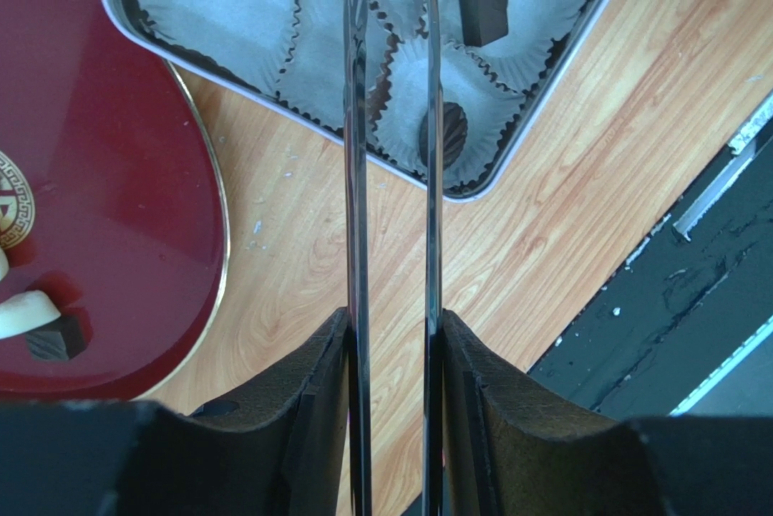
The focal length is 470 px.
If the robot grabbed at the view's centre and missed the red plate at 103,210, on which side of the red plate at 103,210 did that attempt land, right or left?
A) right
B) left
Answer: A) right
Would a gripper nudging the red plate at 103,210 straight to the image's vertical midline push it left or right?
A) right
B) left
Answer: A) right
